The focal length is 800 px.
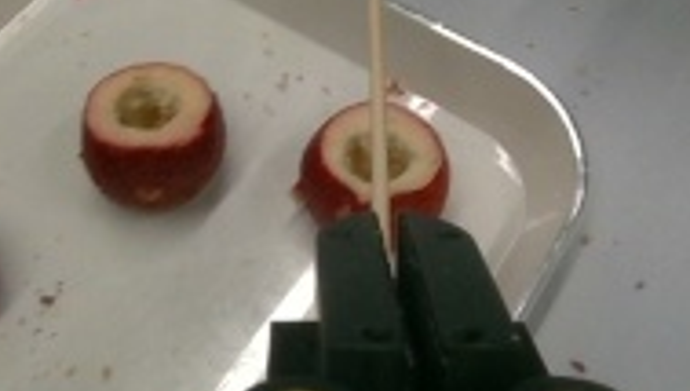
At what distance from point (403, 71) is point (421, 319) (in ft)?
0.40

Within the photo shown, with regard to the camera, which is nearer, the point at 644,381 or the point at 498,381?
the point at 498,381

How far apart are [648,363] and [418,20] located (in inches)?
3.52

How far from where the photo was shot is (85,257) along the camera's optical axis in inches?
6.52

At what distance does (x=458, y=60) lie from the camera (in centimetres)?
18.3

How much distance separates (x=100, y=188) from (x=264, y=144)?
0.129ft

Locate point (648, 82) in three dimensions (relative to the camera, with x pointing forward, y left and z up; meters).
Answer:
(0.203, -0.075, 0.028)

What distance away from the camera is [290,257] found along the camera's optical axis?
0.554ft

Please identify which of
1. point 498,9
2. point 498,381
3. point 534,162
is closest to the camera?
point 498,381

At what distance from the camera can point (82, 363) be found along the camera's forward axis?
0.15m

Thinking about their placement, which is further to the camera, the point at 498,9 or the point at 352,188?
the point at 498,9

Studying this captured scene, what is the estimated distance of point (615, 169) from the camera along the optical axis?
7.46 inches

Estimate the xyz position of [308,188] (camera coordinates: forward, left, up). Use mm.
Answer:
(162, 8, 1)

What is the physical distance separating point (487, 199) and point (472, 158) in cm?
1.1

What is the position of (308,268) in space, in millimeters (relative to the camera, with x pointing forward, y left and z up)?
(168, 8, -16)

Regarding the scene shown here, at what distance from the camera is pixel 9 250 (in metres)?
0.17

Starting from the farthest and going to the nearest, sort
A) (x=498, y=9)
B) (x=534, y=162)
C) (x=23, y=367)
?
(x=498, y=9), (x=534, y=162), (x=23, y=367)

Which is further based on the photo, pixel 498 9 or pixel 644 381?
pixel 498 9

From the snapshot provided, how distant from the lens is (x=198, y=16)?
0.660 ft

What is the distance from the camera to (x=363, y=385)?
0.07 m

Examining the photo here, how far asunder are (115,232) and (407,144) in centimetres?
6.5

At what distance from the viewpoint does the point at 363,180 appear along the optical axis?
158mm
